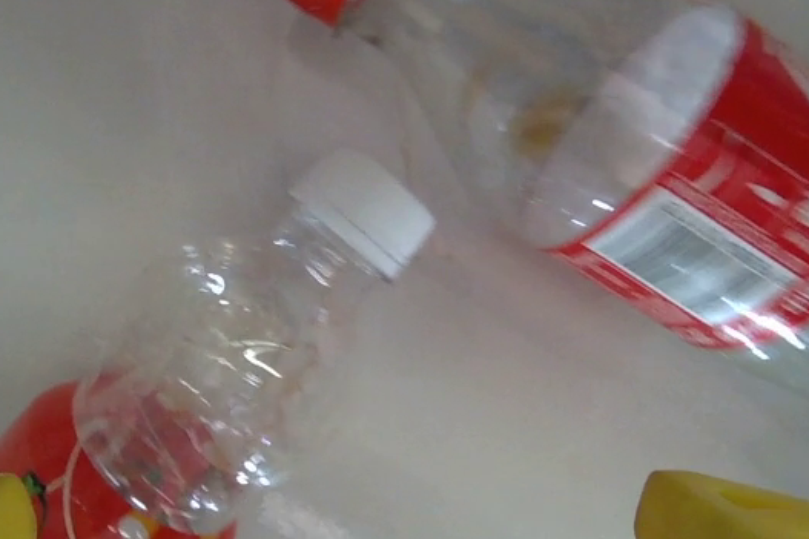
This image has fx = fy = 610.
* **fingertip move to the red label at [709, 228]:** Right: 70 mm; up: 33 mm; forward: 36 mm
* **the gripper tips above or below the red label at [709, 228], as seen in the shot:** Below
